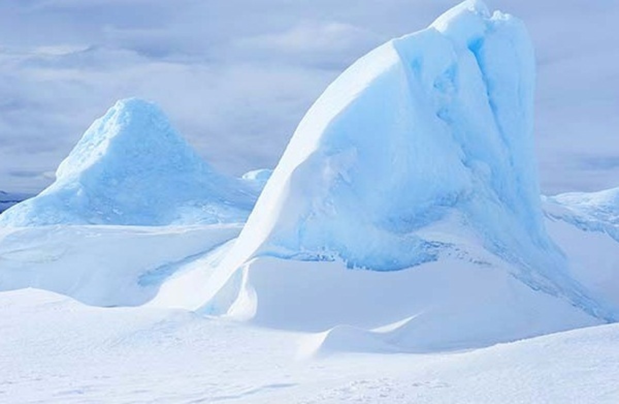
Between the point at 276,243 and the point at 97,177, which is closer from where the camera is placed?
the point at 276,243

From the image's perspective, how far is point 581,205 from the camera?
31484mm

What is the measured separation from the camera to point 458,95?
14531 mm

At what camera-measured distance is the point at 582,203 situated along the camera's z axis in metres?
32.1

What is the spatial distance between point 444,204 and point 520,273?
143cm

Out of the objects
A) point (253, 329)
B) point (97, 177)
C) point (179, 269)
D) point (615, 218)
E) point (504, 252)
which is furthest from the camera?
point (615, 218)

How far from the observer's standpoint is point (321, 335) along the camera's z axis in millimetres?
10203

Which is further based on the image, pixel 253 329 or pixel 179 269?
pixel 179 269

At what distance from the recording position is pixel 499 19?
53.4 ft

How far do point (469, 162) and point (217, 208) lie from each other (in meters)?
12.4

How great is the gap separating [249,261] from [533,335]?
352 cm

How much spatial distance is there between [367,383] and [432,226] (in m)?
5.57

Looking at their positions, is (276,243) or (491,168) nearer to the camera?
(276,243)

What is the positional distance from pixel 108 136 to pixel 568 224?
12112mm

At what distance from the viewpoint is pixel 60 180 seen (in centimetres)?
2542

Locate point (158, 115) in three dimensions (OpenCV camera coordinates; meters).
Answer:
(-4.08, -2.33, 25.86)

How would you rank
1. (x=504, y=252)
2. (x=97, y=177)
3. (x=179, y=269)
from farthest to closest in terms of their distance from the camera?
(x=97, y=177), (x=179, y=269), (x=504, y=252)

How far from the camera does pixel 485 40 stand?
51.8 feet

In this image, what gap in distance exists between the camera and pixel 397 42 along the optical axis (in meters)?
14.1

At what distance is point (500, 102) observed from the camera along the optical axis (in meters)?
15.7

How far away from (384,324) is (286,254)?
159 cm

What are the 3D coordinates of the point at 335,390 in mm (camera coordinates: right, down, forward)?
(197, 1425, 7254)

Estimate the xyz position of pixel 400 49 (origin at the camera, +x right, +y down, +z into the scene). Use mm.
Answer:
(1324, -2222, 14039)
